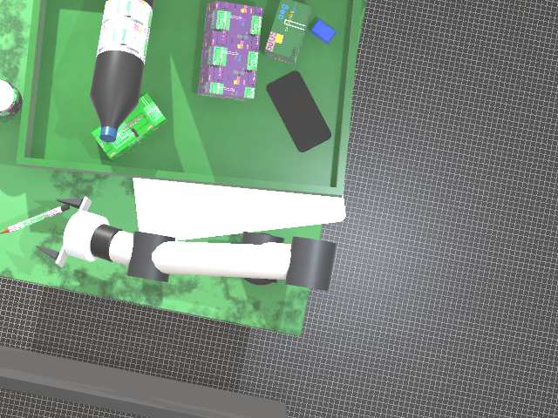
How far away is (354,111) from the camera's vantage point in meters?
3.903

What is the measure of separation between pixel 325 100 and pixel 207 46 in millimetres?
245

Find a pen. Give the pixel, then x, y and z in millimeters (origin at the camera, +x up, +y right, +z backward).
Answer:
(37, 219), at (-18, -440, -3058)

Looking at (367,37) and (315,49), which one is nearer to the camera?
(315,49)

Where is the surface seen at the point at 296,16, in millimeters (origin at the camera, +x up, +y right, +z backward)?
(352, 31, -3079)

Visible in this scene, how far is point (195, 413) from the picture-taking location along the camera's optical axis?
3.067 m

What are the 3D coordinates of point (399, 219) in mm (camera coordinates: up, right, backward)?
(-23, 279, -3890)

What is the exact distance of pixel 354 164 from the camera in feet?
12.785

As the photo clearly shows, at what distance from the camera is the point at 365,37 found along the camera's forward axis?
12.832ft

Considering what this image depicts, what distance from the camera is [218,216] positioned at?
3.141m

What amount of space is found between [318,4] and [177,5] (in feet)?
0.870

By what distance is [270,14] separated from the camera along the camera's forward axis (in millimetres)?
3157

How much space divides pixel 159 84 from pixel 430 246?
988 millimetres

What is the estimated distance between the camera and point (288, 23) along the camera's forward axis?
121.20 inches

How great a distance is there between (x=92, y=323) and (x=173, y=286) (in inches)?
31.02

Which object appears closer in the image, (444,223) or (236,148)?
(236,148)

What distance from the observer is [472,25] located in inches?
154.04

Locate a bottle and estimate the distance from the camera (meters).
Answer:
[120,63], 3.003 meters
